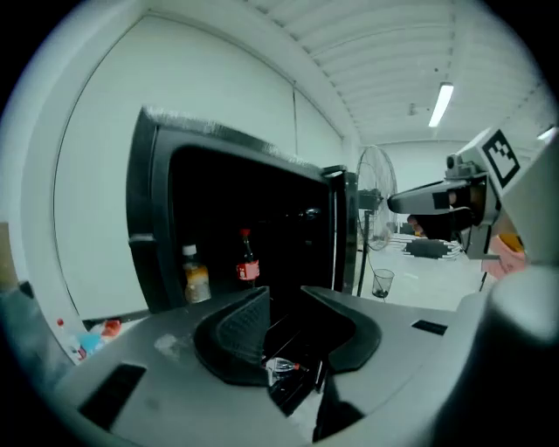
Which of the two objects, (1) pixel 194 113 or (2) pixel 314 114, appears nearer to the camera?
(1) pixel 194 113

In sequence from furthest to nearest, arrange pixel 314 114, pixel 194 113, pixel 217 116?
pixel 314 114, pixel 217 116, pixel 194 113

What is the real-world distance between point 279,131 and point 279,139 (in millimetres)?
81

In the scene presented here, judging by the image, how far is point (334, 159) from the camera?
192.5cm

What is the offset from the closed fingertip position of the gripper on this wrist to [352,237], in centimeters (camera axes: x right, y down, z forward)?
(16.5, -1.9, 18.4)

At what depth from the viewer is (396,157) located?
2.190m

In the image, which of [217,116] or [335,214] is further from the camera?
[217,116]

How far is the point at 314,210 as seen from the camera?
32.9cm

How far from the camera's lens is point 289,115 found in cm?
108.3

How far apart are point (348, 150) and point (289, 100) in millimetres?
1681

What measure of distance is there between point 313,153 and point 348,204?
1.402 meters

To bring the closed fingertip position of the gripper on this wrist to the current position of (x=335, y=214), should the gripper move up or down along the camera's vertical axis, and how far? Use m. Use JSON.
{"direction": "up", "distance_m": 0.074}

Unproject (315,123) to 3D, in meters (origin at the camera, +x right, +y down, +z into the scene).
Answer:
(0.462, -1.308, 1.462)

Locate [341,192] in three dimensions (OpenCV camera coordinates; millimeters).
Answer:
(146, -73, 293)

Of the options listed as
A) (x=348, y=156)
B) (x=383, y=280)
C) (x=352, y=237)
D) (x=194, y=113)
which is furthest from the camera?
(x=348, y=156)

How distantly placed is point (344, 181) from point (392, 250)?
2.629 m

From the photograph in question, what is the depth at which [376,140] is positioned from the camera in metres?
2.369

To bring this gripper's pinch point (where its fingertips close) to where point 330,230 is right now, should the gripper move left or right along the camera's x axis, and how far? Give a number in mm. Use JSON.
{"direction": "right", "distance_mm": 112}

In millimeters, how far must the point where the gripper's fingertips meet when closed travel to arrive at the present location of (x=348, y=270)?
255

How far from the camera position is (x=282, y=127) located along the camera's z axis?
1026mm

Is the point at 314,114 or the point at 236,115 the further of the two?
the point at 314,114

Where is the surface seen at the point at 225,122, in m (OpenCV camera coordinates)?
(-0.332, -0.610, 0.654)

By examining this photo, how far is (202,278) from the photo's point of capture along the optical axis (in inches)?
9.68

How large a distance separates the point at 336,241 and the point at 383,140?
11.549 feet

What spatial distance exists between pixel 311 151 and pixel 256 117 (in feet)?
2.619

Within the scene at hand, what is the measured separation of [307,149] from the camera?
134.4cm

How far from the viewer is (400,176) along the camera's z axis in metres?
2.205
